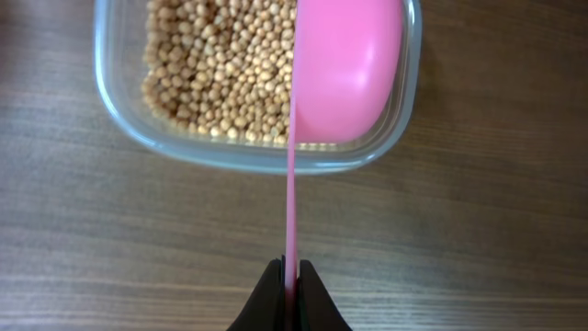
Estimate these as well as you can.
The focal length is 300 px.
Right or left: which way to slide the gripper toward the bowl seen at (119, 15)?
Left.
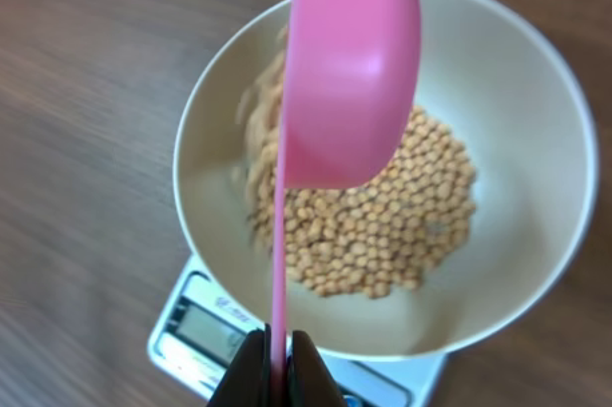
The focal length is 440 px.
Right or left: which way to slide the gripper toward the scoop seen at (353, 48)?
Right.
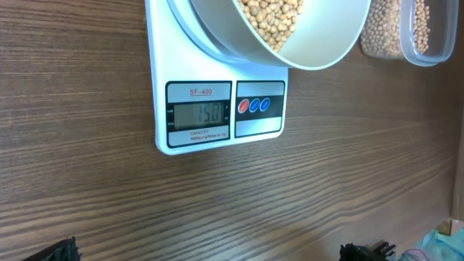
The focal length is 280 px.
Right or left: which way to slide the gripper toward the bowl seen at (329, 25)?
Right.
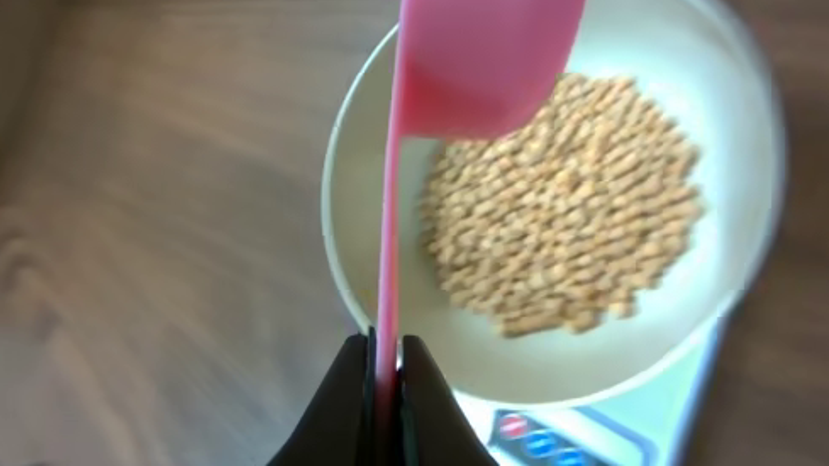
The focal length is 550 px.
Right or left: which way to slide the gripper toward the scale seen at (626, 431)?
Right.
